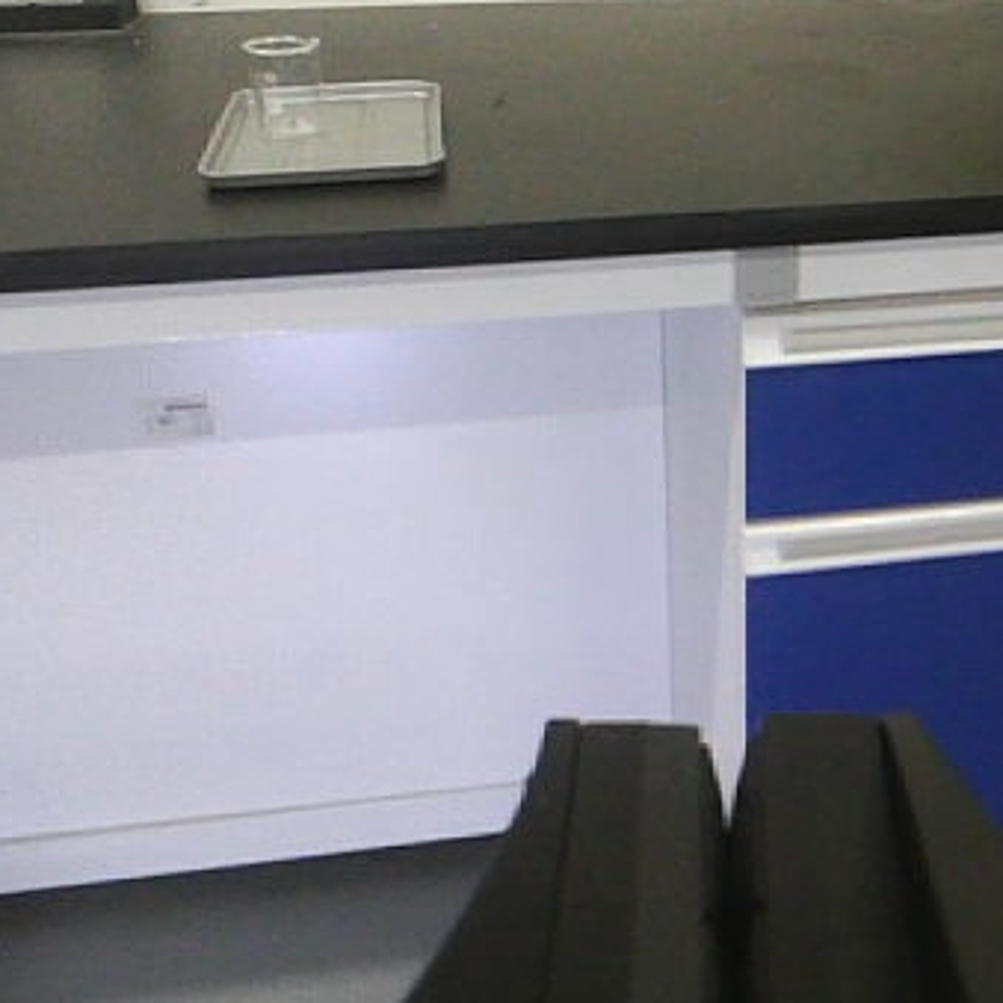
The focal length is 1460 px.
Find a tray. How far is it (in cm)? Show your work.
Pixel: (377, 128)
Edge pixels: (212, 140), (439, 126)
Size in the image = sqrt((439 - 212)**2 + (140 - 126)**2) = 227 px
Physical size ~ 14.9 cm
Distance = focal length * physical size / size in the image = 1460 * 14.9 / 227 = 95.8 cm
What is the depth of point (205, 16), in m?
1.422
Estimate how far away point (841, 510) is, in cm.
97.8
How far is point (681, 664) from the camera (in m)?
1.339
